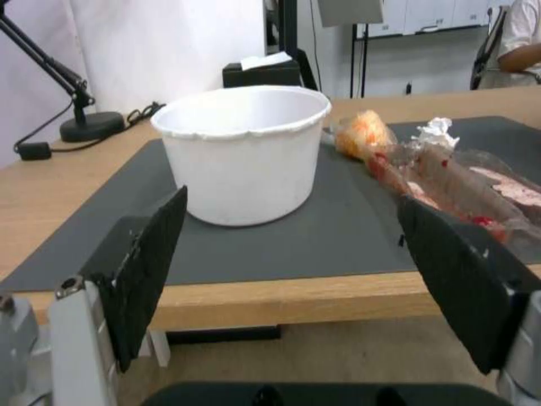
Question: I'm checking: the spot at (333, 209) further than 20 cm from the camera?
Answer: yep

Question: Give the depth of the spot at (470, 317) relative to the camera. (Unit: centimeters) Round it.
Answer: about 8 cm

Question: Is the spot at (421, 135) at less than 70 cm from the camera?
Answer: yep

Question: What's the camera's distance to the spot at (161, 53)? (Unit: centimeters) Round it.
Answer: about 85 cm

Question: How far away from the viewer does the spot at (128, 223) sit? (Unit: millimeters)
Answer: about 97 mm

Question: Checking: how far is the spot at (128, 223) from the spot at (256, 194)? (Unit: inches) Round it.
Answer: about 9 in

